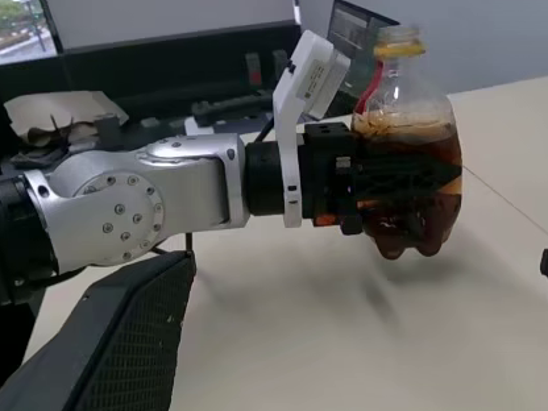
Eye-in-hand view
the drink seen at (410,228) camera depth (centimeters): 36.8
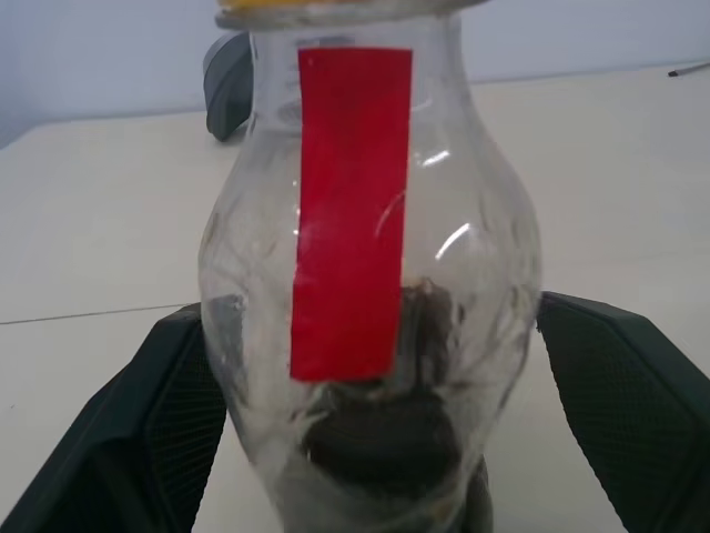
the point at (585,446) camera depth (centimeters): 7.8
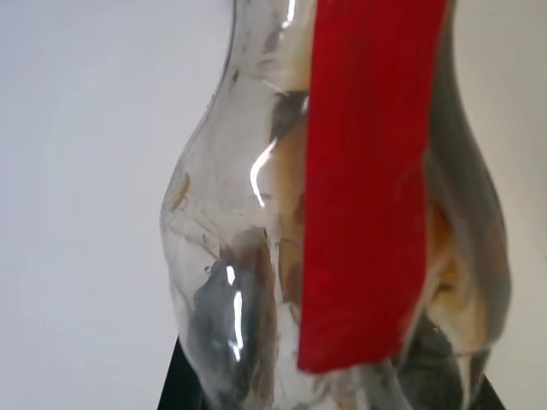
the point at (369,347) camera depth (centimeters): 8.7
